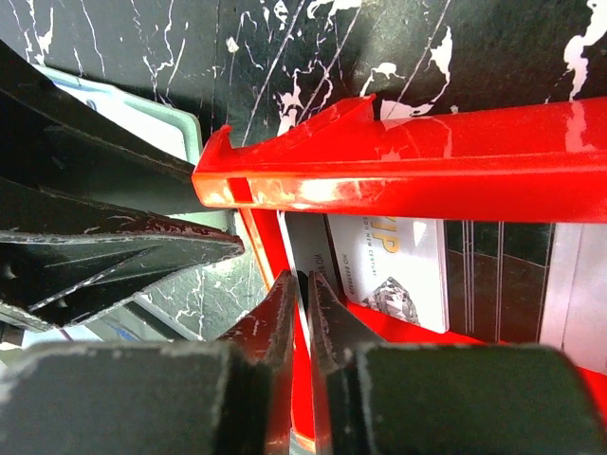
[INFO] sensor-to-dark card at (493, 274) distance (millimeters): 149
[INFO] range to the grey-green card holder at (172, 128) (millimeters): 192
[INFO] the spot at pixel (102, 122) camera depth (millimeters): 135
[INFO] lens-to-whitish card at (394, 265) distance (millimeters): 163
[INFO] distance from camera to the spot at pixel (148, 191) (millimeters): 155
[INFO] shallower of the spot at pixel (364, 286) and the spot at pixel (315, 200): spot at pixel (315, 200)
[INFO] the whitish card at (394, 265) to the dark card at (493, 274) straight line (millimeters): 40
